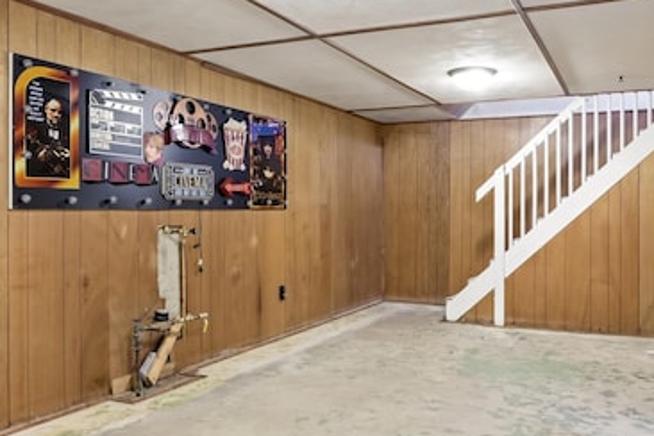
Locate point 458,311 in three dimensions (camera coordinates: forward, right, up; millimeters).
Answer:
(5749, 1413, -1004)

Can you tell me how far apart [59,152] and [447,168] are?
4.36 m

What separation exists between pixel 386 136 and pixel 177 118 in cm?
345

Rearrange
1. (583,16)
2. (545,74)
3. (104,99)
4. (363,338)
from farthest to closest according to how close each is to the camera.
(363,338) > (545,74) > (104,99) > (583,16)

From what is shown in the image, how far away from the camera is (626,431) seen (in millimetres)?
2768

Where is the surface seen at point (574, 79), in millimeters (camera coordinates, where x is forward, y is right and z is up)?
(4502, 2111, 1176)

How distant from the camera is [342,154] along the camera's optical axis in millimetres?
6221

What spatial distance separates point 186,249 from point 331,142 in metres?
2.31

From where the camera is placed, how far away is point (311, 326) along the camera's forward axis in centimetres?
562

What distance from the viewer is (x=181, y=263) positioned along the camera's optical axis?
4.05 m

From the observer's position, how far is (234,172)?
4.68 metres

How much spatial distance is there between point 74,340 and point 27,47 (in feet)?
5.47

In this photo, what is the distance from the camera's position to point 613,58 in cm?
380

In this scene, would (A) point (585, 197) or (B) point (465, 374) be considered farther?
(A) point (585, 197)

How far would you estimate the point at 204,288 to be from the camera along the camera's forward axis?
4395 mm

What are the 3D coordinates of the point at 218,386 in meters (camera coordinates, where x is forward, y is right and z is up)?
(3.80, -0.70, -1.13)

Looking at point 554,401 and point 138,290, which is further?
point 138,290

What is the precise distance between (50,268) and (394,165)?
4452 mm

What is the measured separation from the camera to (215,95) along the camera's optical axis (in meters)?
4.49

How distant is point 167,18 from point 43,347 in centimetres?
200

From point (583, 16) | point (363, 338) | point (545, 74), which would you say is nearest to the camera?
point (583, 16)

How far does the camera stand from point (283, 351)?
4712mm
